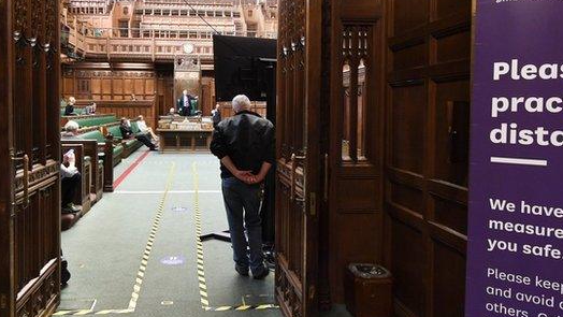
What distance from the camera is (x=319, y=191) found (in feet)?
8.38

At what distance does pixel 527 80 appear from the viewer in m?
1.40

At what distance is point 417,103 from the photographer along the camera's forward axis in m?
2.82

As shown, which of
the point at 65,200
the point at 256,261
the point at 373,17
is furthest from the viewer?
the point at 65,200

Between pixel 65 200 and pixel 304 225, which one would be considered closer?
pixel 304 225

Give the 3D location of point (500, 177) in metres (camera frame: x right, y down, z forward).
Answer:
(0.66, 0.05, 1.45)

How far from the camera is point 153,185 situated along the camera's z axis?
7.68 metres

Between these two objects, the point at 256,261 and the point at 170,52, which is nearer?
the point at 256,261

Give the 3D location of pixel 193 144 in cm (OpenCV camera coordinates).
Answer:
(-269, -44, 1284)

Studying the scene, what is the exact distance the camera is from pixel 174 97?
1648 centimetres

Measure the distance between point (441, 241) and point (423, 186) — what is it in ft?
1.05

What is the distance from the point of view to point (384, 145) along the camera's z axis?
317cm

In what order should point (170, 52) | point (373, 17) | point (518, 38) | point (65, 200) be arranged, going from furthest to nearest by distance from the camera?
point (170, 52)
point (65, 200)
point (373, 17)
point (518, 38)

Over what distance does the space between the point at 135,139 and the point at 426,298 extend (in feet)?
37.1

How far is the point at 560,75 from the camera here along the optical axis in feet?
4.44

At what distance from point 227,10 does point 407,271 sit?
18.9 meters

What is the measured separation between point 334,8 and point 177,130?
407 inches

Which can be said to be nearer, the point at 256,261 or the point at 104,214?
the point at 256,261

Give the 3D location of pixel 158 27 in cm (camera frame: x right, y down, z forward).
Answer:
(-533, -565, 1777)

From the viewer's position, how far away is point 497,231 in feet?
4.81

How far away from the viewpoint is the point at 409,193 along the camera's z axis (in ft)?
9.71

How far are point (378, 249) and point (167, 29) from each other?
16.6 meters

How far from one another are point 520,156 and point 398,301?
6.45 feet
